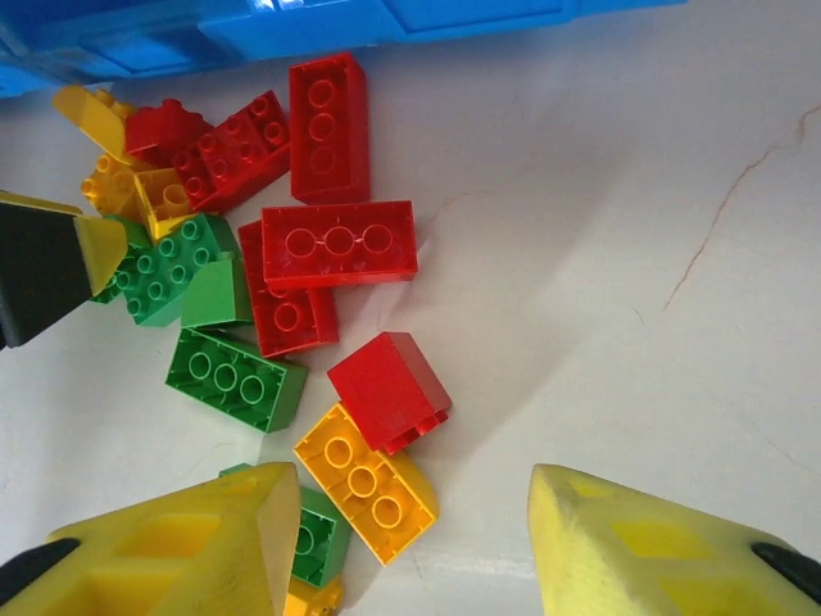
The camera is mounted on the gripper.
If I nudge the small green plastic brick seen at (223, 372) horizontally to decrease its separation from the gripper, does it move left or right? Answer: right
In the camera image, does the small green plastic brick seen at (223, 372) fail to be on the gripper's right? Answer: yes
